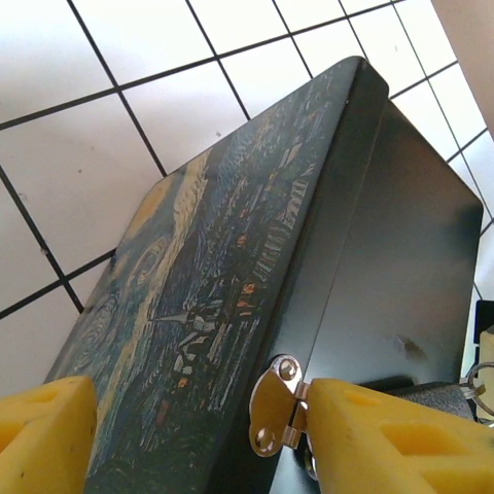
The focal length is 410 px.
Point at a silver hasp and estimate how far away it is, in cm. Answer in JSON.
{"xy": [277, 407], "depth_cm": 9.8}
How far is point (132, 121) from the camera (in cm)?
29.0
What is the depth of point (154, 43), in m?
0.310
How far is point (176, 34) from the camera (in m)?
0.322
